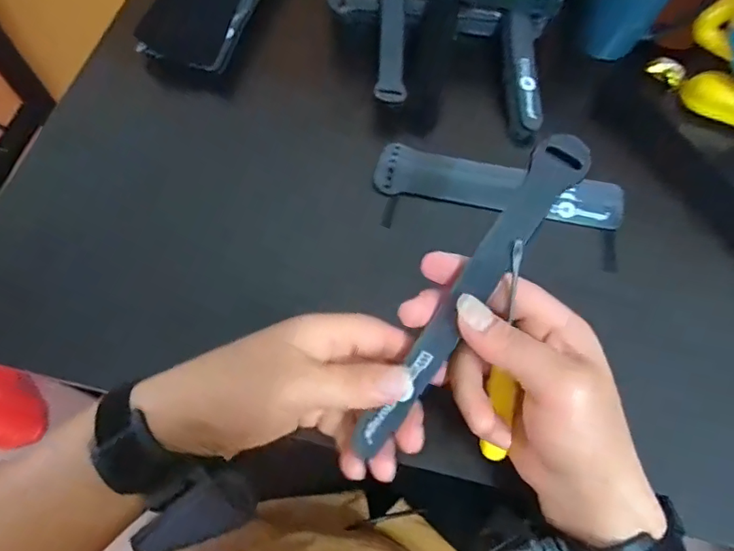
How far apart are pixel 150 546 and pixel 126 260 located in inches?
10.79

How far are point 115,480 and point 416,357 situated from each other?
0.173 m

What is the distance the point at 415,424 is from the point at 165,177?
340 millimetres

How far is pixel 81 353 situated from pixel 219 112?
259 mm

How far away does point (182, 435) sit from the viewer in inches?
10.14

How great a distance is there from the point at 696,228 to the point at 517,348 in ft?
1.001

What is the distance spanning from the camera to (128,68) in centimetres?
43.5

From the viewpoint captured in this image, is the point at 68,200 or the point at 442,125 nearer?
the point at 68,200

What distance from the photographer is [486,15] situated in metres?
0.454

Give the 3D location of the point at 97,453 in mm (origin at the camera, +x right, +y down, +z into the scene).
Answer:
(-141, 93, 255)

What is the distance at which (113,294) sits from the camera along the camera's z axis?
0.457 m

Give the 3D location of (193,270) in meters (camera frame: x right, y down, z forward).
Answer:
(-0.179, -0.005, 0.504)

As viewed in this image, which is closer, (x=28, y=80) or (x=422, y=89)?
(x=422, y=89)

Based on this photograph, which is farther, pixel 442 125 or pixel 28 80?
pixel 28 80

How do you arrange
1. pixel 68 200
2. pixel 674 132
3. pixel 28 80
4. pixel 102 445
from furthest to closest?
1. pixel 28 80
2. pixel 674 132
3. pixel 68 200
4. pixel 102 445

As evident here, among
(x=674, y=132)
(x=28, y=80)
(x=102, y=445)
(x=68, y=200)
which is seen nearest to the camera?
(x=102, y=445)

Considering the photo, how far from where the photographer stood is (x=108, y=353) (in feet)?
1.482

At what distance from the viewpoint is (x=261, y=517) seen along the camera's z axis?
13.37 inches

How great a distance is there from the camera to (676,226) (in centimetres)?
45.5

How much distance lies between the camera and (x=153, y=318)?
48.3 cm

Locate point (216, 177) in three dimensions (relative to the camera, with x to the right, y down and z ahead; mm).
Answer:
(-152, -98, 495)

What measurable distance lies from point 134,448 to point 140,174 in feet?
0.926

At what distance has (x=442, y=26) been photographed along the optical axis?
1.499 ft
